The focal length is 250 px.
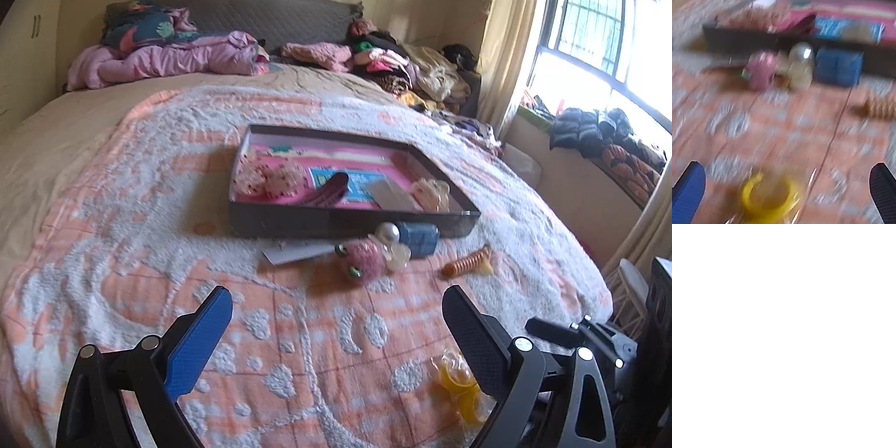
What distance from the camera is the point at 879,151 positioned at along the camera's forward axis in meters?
0.19

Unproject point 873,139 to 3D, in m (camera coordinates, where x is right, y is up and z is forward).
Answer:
(0.073, -0.023, 0.197)

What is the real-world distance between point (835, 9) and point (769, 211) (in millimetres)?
369

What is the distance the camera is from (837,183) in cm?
17.1

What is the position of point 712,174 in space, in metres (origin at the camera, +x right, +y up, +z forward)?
(-0.056, -0.049, 0.187)

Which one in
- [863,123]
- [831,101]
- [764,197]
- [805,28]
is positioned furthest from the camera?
[805,28]

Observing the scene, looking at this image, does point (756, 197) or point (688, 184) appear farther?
point (756, 197)

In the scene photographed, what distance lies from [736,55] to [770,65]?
0.09 m

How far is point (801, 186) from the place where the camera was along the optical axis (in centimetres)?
17.3

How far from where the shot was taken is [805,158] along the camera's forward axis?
7.51 inches

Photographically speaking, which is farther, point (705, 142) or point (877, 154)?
point (705, 142)

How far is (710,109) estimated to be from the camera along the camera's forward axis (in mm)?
241

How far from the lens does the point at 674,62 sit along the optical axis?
1.052ft

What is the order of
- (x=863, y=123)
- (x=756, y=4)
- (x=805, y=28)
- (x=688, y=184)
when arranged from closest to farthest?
1. (x=688, y=184)
2. (x=863, y=123)
3. (x=805, y=28)
4. (x=756, y=4)

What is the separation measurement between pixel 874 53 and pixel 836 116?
3.00 inches

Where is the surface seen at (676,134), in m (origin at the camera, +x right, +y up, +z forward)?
(-0.102, -0.022, 0.223)

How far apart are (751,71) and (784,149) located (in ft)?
0.28

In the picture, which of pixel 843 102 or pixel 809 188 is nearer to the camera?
pixel 809 188

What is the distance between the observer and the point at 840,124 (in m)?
0.21

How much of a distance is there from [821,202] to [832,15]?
12.68 inches

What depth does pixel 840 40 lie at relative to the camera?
0.24 metres

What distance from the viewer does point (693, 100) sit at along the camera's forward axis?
25.5 cm

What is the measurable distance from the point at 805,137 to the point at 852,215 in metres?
0.08
